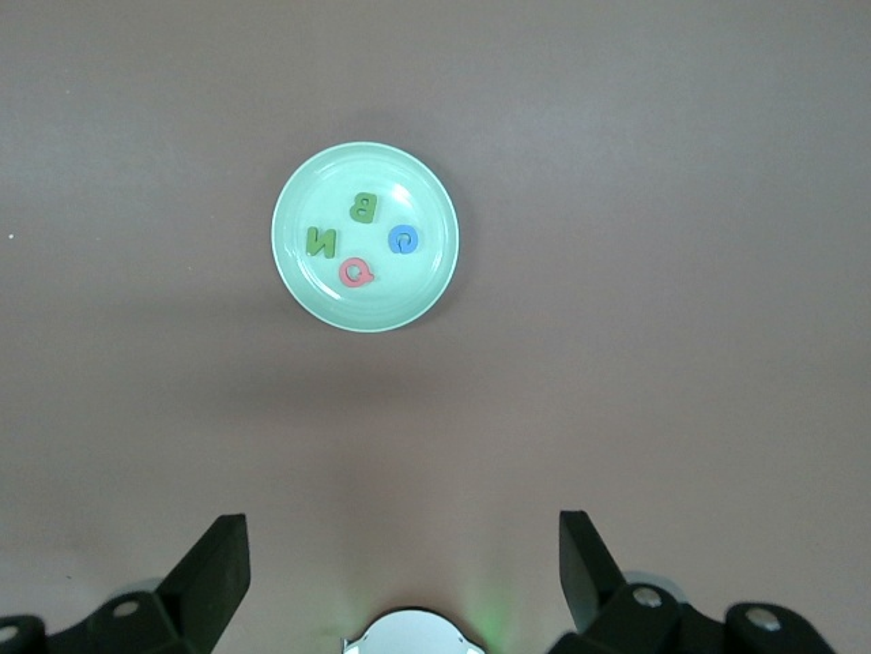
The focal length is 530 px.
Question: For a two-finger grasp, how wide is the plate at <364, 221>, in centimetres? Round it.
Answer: About 20 cm.

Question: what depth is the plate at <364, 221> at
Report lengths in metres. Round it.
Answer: About 0.57 m.

